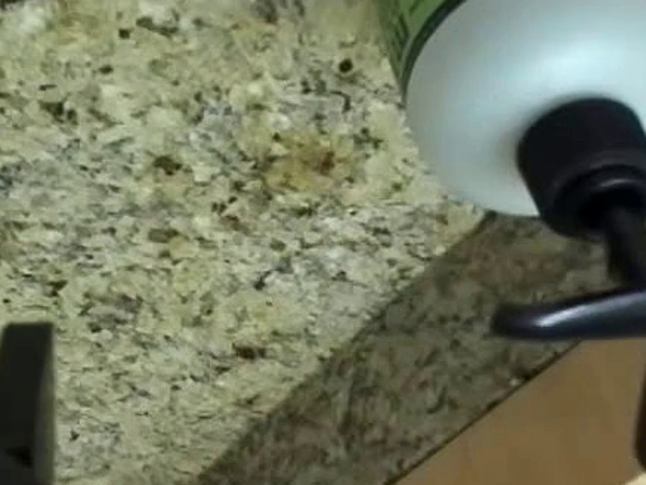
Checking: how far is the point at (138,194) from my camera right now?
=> Roughly 42.0 cm.
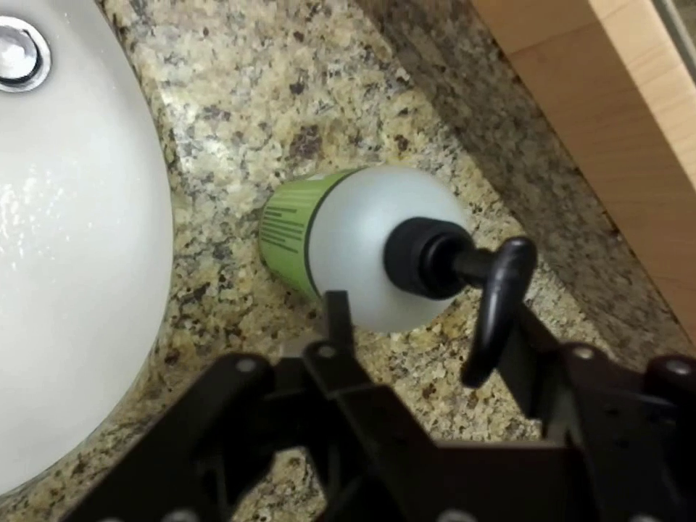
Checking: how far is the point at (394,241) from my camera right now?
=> Roughly 18.4 cm.
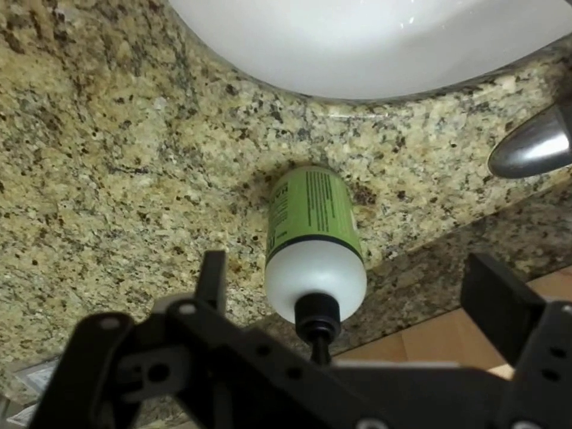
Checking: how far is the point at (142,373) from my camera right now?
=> Roughly 11.0 cm.
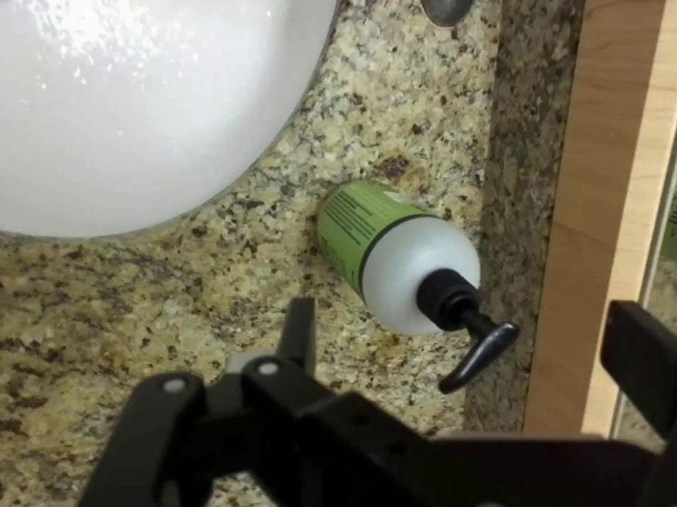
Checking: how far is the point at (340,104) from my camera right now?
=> Roughly 35.2 cm.
